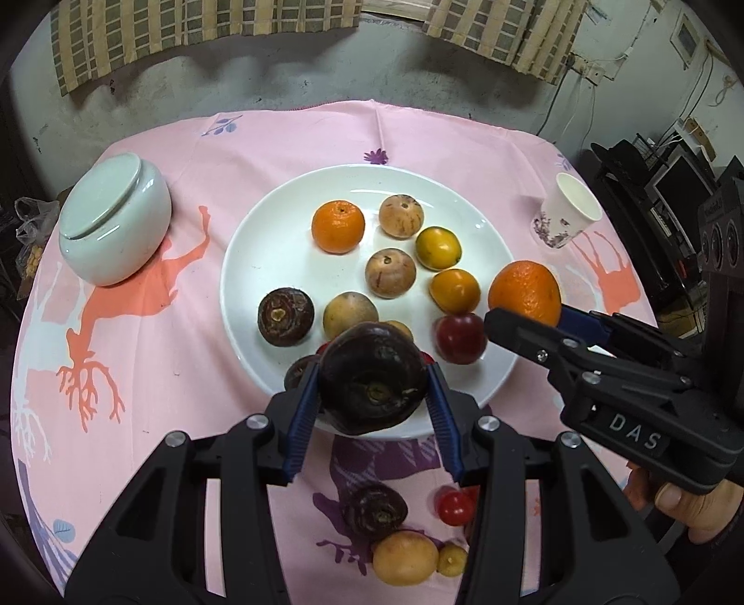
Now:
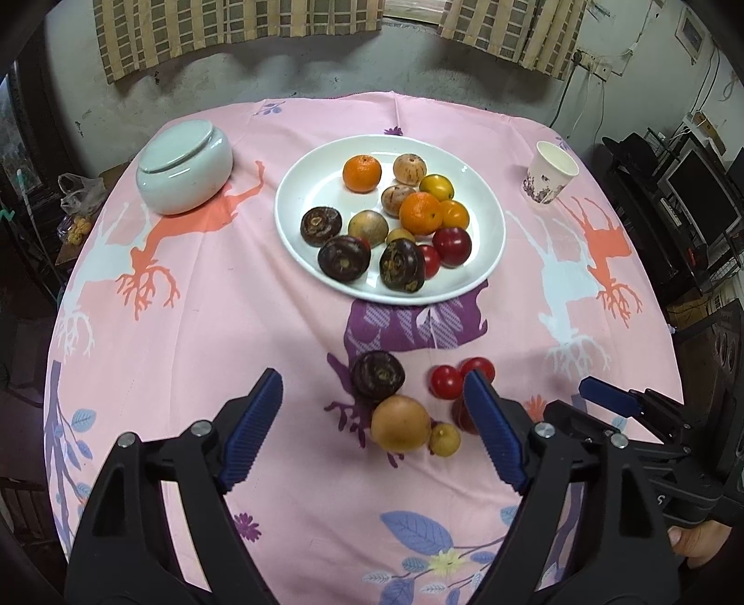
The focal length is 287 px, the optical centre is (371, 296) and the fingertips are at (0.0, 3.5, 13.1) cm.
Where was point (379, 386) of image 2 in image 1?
[379, 528]
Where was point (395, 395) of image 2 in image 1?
[397, 531]
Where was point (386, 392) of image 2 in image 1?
[387, 531]
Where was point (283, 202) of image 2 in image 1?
[233, 276]
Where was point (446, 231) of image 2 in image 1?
[455, 322]
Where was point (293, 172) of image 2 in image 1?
[246, 228]
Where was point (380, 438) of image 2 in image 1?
[385, 580]
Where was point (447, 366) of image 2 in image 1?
[455, 491]
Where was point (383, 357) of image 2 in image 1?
[381, 497]
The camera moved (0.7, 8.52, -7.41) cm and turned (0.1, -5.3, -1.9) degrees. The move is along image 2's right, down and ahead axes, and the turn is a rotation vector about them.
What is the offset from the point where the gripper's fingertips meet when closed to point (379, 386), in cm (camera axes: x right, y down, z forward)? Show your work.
Same point in image 1: (379, 528)
Lens distortion: too large to triangulate
Depth ~ 21.7 cm
Right of the camera ~ 0.6 cm
Down from the camera ~ 7.0 cm
From the fingertips = (right, down, depth) - fingertips = (0.6, 7.0, 21.7) - (0.0, 3.5, 13.1) = (0.6, 3.5, 8.6) cm
If I closed now, would that point be between the fingertips? no
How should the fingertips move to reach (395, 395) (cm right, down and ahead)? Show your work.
Same point in image 1: (397, 531)
Lens distortion: too large to triangulate
Depth ~ 21.3 cm
Right of the camera ~ 1.8 cm
Down from the camera ~ 7.7 cm
From the fingertips = (right, down, depth) - fingertips = (1.8, 7.7, 21.3) - (0.0, 3.5, 13.1) = (1.8, 4.2, 8.2) cm
If I closed now, would that point be between the fingertips? no
